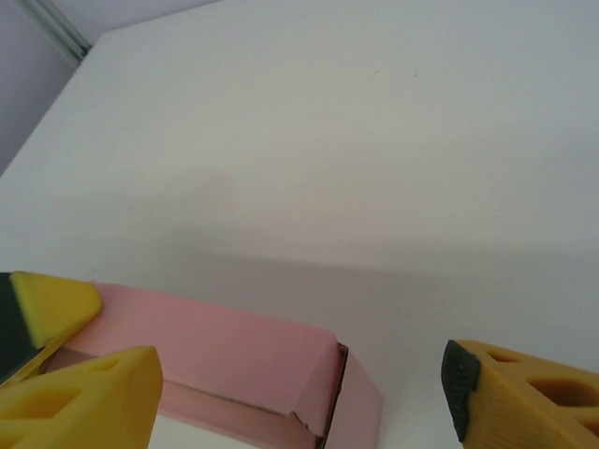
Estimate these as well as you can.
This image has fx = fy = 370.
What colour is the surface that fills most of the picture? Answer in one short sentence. The surface is white or pale grey.
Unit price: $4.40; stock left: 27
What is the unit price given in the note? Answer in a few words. $4.40
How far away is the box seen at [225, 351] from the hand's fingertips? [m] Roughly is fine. 0.06
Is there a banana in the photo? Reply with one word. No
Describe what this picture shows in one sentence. A pink box sits on a pale, smooth surface, with yellow and black gripper parts at the lower edges of the view.
